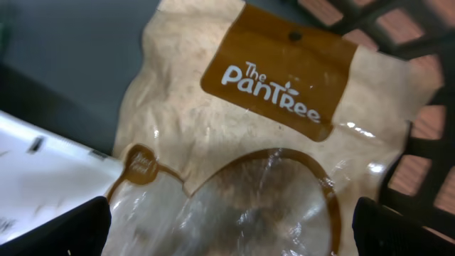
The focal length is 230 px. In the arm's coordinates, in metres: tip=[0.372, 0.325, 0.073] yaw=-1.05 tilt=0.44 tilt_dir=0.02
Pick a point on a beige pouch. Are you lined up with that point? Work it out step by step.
Beige pouch: pixel (269, 109)
Spot straight below the gripper: (214, 186)
Error right in the image ≈ 0.032 m
Error up in the image ≈ 0.042 m
Image right, in the arm's axes = (cos(yaw), sin(yaw)) = (cos(-1.05), sin(-1.05)) = (0.498, -0.867)
Image up, in the arm's axes = (-sin(yaw), cos(yaw)) = (0.867, 0.498)
Move = error right × image right + error up × image up = 0.032 × (0.498, -0.867) + 0.042 × (0.867, 0.498) = (0.052, -0.007) m
Target = tip + move = (0.372, 0.325) + (0.052, -0.007) = (0.424, 0.318) m
Distance to move = √(0.052² + (-0.007)²) = 0.052 m
Lined up (within 0.02 m)? 0.052 ≥ 0.02, so no
